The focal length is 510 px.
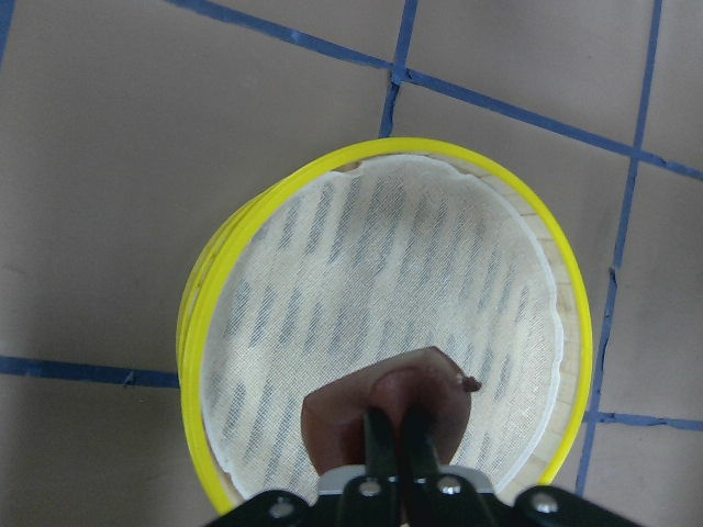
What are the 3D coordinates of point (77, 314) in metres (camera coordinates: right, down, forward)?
(-0.167, 0.030, 0.307)

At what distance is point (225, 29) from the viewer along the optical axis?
1.088 feet

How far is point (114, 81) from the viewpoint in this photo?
1.017ft

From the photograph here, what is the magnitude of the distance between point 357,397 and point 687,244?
0.459m

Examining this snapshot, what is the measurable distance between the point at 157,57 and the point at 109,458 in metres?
0.251

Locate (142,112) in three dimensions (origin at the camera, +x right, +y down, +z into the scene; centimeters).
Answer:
(-13.2, -9.5, 31.6)

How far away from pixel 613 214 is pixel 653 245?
0.182ft

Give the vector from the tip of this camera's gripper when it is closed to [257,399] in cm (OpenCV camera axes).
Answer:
(-6.1, 1.0, 9.8)

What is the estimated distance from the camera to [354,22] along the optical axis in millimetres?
362

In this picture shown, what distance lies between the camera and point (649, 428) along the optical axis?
0.473 m

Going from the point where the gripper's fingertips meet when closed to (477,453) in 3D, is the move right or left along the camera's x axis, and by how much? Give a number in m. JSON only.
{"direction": "right", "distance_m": 0.058}

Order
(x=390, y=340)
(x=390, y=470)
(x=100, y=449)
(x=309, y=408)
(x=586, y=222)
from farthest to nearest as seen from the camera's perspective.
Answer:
(x=586, y=222)
(x=100, y=449)
(x=390, y=340)
(x=309, y=408)
(x=390, y=470)

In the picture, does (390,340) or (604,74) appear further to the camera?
(604,74)

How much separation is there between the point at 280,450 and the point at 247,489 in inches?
0.93

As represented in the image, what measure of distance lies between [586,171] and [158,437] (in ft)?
1.289

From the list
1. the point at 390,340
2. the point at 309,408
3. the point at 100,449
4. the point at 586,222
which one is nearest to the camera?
the point at 309,408

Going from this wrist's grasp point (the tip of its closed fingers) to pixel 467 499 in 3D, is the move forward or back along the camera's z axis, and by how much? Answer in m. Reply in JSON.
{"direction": "back", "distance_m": 0.051}

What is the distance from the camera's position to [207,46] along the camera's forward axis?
0.328 metres

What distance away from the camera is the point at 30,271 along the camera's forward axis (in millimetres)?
298

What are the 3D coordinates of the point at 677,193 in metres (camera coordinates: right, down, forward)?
(0.303, -0.068, 0.478)

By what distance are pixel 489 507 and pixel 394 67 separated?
33.0 centimetres

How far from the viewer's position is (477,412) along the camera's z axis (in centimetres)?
29.6

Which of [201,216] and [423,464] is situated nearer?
[423,464]

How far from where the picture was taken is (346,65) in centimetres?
36.0

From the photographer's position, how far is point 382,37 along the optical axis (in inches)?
14.55

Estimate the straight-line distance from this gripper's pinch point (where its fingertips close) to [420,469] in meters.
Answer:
0.036

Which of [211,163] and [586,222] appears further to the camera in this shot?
[586,222]
